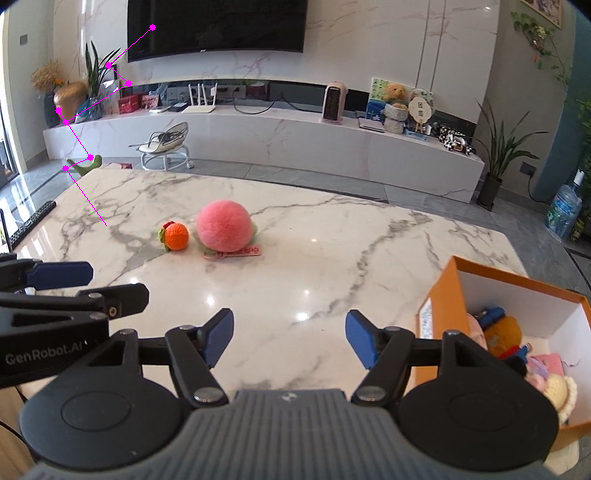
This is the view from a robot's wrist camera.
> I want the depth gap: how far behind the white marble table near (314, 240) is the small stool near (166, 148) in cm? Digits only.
86.9
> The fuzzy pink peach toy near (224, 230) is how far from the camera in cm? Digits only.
37.6
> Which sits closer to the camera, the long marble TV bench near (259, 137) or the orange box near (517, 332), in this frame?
orange box
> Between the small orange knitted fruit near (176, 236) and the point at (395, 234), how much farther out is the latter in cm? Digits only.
10.1
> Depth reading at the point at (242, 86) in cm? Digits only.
153.5
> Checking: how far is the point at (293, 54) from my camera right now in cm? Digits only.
135.8
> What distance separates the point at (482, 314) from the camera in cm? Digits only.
29.8
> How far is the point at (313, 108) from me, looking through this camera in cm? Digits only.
157.8
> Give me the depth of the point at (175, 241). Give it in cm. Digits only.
40.2
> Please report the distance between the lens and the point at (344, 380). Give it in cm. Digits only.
28.3
